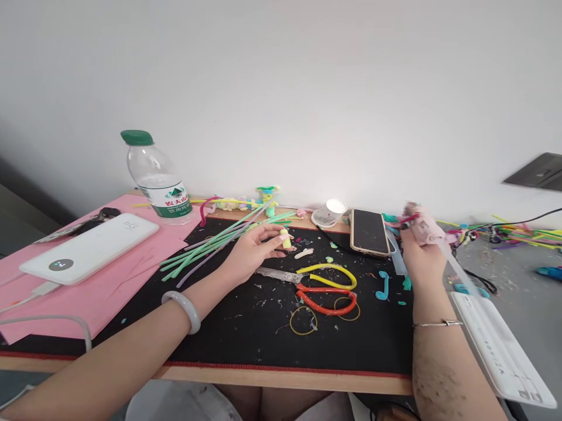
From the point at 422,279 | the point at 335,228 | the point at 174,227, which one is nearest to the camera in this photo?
the point at 422,279

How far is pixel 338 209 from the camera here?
0.39 m

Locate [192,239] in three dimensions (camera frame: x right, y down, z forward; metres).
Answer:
(-0.171, 0.075, 0.381)

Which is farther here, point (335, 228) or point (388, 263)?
point (335, 228)

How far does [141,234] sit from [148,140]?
0.21 m

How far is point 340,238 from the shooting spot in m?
0.41

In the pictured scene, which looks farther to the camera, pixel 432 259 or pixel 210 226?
pixel 210 226

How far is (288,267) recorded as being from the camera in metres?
0.34

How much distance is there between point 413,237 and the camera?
0.915 ft

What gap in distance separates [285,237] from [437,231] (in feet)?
0.74

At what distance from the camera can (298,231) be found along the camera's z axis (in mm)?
423

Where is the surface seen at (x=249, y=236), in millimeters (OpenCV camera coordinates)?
(-49, 55, 302)

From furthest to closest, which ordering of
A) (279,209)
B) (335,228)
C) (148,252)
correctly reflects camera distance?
(279,209) → (335,228) → (148,252)

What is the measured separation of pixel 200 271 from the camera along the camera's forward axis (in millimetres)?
326

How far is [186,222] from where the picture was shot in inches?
16.31

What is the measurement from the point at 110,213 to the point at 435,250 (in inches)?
23.33

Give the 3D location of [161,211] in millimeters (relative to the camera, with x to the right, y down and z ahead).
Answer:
(-219, 2, 367)

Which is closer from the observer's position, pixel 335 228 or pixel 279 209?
pixel 335 228

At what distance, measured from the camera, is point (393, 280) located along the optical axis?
32.9 centimetres

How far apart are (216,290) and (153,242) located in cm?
20.4

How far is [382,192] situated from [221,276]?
0.54 m

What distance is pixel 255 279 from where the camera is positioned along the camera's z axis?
316mm

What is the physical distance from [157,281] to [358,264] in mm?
349
